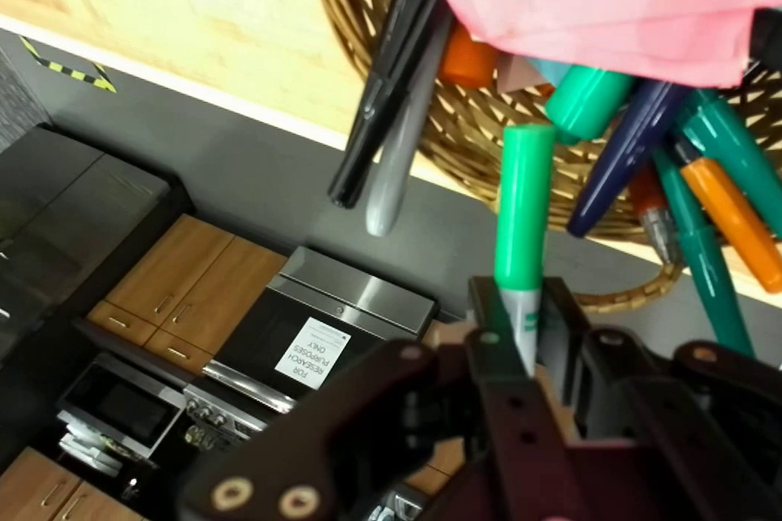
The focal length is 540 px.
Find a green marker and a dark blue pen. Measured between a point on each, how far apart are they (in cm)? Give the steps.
Green marker: at (528, 138), depth: about 13.9 cm
Dark blue pen: at (656, 101), depth: about 13.5 cm
Offset across the image: about 3.2 cm
Depth offset = 13.9 - 13.5 = 0.4 cm
Distance = sqrt(offset across the image^2 + depth offset^2) = sqrt(3.2^2 + 0.4^2) = 3.2 cm
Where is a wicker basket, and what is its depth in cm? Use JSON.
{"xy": [469, 144], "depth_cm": 19.5}
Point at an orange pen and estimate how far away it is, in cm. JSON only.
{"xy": [729, 209], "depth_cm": 14.3}
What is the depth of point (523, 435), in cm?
8.7
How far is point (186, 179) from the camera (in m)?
2.67
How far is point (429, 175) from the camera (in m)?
0.39
